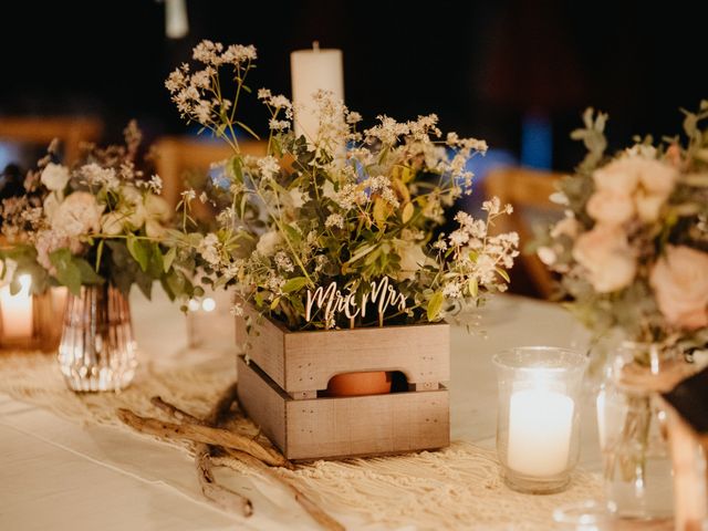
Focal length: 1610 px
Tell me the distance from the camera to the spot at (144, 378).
5.9 feet.

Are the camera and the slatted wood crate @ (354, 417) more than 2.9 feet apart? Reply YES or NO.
YES.

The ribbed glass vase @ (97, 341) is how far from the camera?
5.7 feet, roughly.

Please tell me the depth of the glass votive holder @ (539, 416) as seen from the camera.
4.6 feet, roughly.

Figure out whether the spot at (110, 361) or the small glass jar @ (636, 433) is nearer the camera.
The small glass jar @ (636, 433) is in front.

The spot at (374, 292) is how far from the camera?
I'd say 4.9 feet.

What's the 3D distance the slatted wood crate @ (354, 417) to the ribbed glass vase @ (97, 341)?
That's roughly 1.2 feet.

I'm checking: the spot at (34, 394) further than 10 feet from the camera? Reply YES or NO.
NO.

